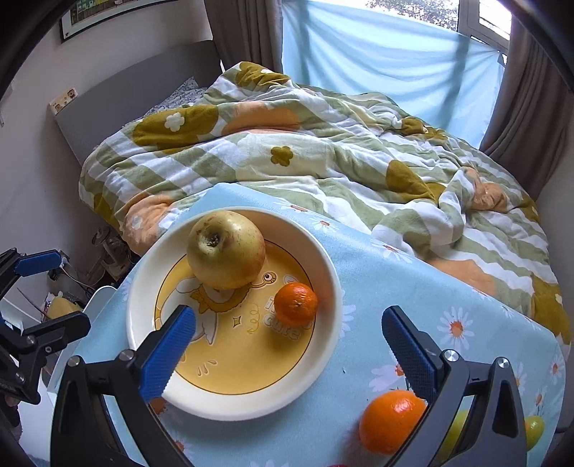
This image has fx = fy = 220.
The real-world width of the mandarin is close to 3.6cm.
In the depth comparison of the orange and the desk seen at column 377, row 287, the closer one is the orange.
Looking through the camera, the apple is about 16.5cm away.
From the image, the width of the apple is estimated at 6.8cm.
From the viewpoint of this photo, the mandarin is 16.7cm away.
